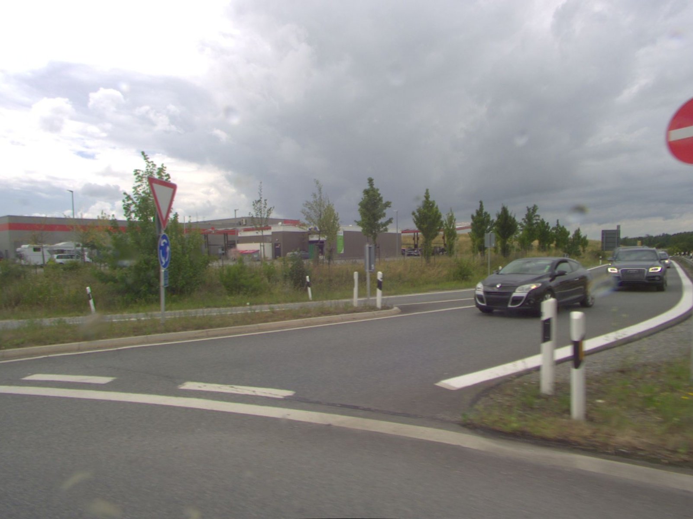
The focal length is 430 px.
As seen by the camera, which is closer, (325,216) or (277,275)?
(277,275)

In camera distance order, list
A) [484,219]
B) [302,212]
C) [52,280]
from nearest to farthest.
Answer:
1. [52,280]
2. [302,212]
3. [484,219]

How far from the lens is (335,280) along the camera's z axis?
24.1 m

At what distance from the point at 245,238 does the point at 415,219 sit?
4465cm

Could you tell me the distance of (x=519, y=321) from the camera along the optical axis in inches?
382

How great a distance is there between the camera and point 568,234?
255ft

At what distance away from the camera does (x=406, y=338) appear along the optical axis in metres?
7.84

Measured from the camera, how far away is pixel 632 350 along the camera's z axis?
21.4ft

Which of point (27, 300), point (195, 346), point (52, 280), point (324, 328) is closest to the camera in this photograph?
point (195, 346)

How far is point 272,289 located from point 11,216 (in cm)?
6231

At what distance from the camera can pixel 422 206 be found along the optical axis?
33068mm

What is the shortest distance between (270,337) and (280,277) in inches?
626

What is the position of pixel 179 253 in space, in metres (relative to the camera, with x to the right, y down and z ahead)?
(-8.00, -0.28, 20.32)

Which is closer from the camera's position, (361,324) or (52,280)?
(361,324)

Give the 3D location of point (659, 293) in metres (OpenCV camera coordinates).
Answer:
(11.63, 1.20, 15.77)

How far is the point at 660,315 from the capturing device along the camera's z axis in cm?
1029

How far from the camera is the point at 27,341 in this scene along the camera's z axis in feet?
25.6

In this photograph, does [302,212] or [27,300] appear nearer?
[27,300]

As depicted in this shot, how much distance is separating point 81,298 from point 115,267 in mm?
1971

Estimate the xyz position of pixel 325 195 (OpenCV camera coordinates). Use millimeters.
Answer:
(-1413, -4274, 29400)

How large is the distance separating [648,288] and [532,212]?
4076 centimetres

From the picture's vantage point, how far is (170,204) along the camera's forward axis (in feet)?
31.2

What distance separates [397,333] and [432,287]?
48.4 ft
